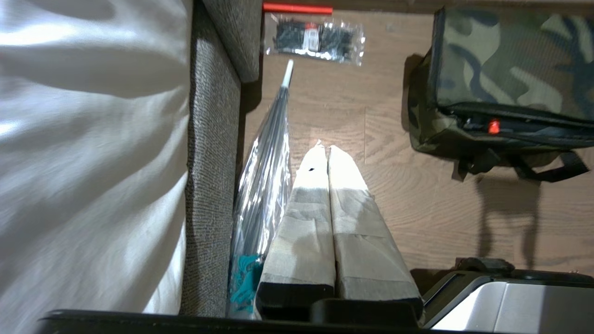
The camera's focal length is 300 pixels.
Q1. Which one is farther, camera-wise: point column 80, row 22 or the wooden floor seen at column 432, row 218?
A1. the wooden floor seen at column 432, row 218

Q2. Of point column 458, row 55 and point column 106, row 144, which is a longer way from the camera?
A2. point column 458, row 55

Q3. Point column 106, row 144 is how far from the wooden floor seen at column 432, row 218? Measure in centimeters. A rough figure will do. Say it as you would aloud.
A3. sixty-one centimetres

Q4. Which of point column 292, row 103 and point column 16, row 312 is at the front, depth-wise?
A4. point column 16, row 312

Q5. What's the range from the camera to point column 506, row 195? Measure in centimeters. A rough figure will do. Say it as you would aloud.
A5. sixty-four centimetres

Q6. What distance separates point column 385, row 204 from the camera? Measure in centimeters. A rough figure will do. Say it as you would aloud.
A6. sixty-four centimetres

